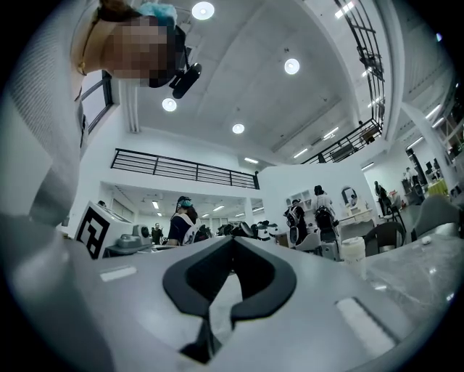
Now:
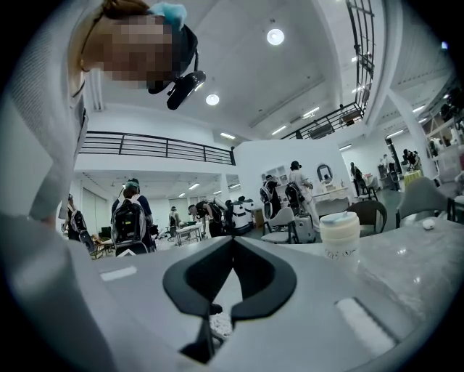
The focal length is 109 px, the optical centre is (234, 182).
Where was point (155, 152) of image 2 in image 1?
[186, 175]
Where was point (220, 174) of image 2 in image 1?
[244, 198]
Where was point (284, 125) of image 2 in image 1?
[305, 147]
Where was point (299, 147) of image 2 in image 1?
[323, 171]
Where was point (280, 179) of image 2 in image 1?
[305, 204]
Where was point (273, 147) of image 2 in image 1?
[297, 171]
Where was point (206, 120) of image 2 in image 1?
[232, 147]
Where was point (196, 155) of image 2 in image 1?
[222, 180]
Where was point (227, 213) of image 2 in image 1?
[252, 237]
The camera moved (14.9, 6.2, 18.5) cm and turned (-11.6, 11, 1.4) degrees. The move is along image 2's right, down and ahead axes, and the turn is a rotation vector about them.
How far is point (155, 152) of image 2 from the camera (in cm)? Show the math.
In image 1: (186, 175)
Lens distortion: too large to triangulate
Depth by eye: about 317.0 cm
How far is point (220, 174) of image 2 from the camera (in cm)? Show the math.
In image 1: (244, 198)
Lens distortion: small
With the camera's turn undone = (244, 198) rotated by (11.6, -11, -1.4) degrees = (223, 176)
Parallax in x = 223 - 220 = 3 px, too small to triangulate
Depth by eye: about 451.6 cm
